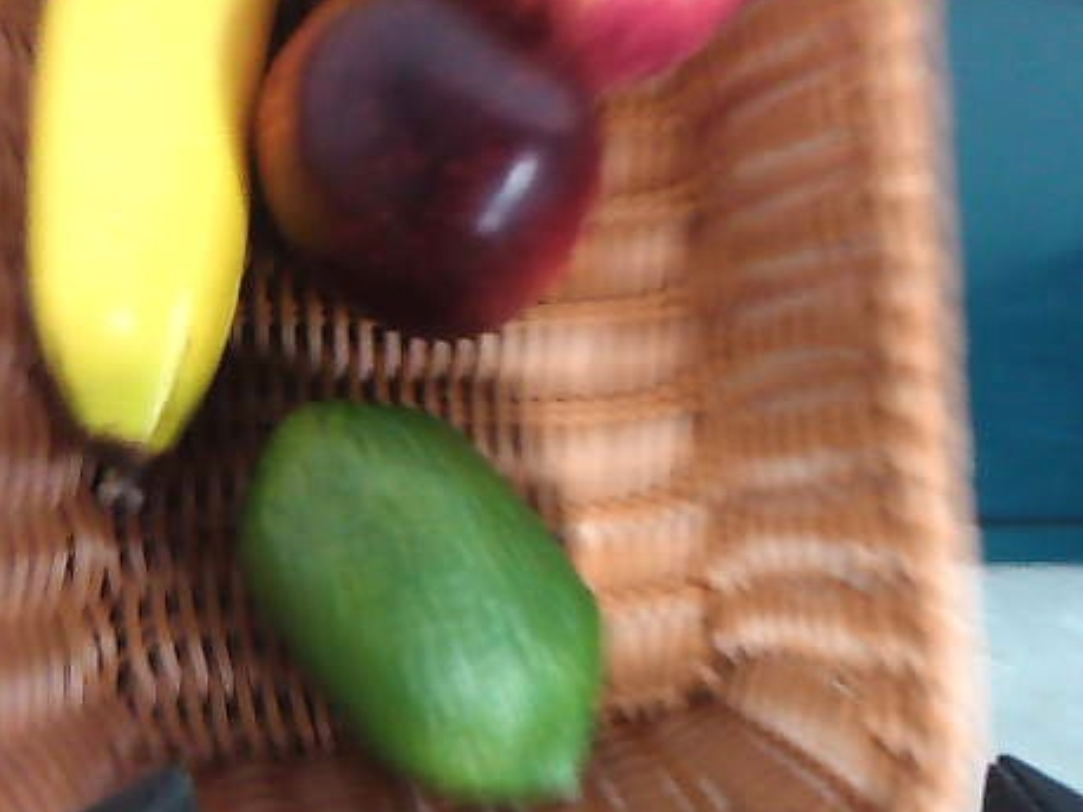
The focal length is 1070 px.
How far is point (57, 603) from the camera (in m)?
0.210
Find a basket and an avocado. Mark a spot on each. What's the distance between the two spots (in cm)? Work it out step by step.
Basket: pixel (765, 560), depth: about 23.8 cm
Avocado: pixel (423, 600), depth: about 19.4 cm
Difference across the image: about 6.9 cm
Depth difference = 23.8 - 19.4 = 4.4 cm
Total distance = sqrt(difference across the image^2 + depth difference^2) = sqrt(6.9^2 + 4.4^2) = 8.2 cm
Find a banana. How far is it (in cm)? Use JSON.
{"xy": [140, 180], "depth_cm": 19.2}
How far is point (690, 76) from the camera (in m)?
0.247
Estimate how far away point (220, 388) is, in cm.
23.2
